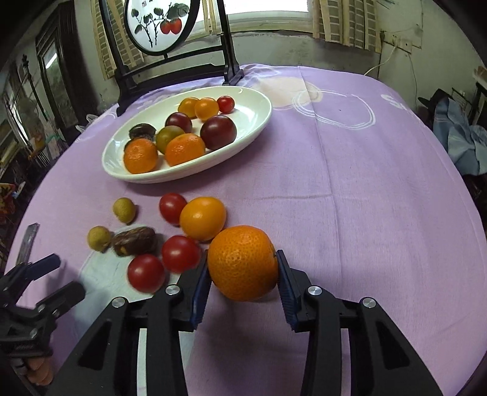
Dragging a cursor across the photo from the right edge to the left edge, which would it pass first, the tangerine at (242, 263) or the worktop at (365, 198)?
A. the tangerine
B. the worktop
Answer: B
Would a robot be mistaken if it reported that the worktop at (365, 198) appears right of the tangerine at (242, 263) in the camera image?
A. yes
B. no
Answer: B
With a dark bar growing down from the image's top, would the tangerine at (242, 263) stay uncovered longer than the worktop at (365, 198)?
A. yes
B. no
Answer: A
